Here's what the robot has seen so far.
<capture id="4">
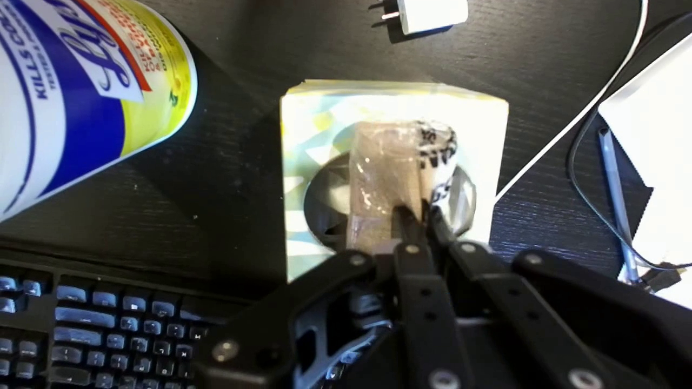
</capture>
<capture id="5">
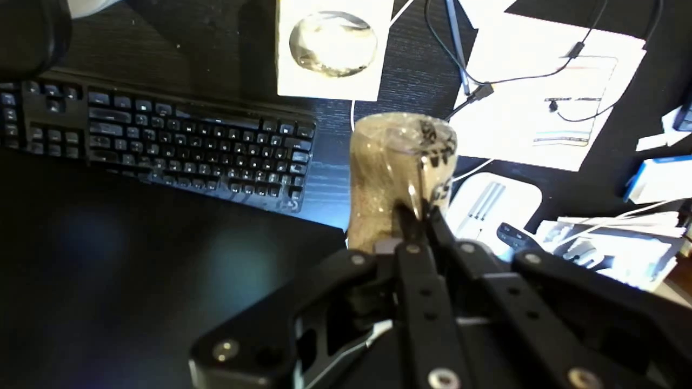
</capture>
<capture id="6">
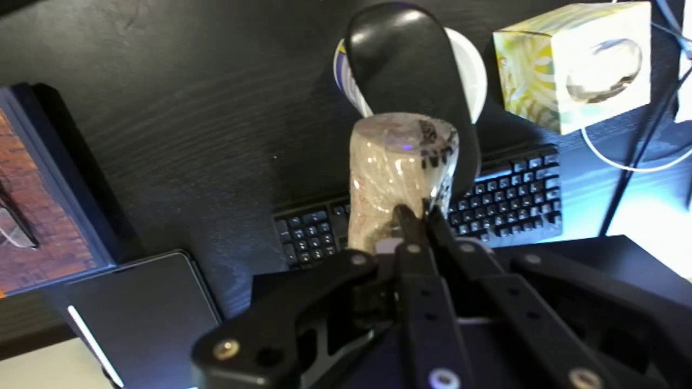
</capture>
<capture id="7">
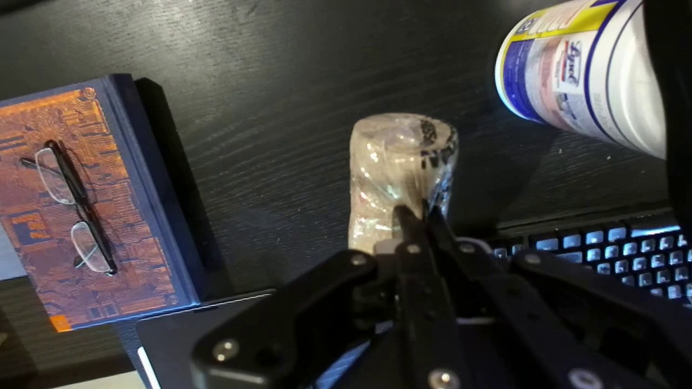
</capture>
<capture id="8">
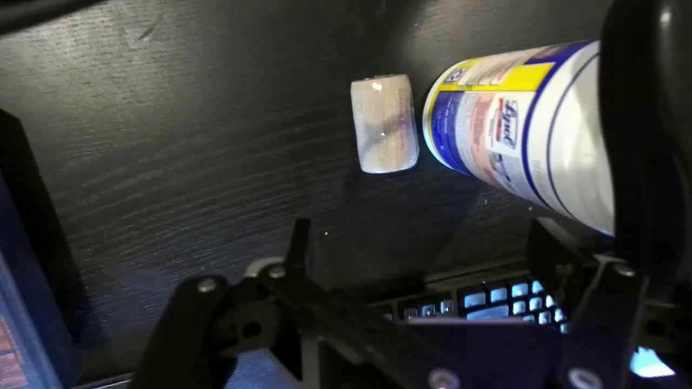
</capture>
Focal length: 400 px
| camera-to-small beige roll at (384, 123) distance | 0.340 meters |
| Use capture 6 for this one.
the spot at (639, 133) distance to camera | 0.622 meters |
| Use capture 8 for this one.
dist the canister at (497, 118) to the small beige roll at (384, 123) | 0.111 meters |
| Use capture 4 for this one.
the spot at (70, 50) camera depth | 0.159 meters |
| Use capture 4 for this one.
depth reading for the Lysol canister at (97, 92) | 0.173 meters |
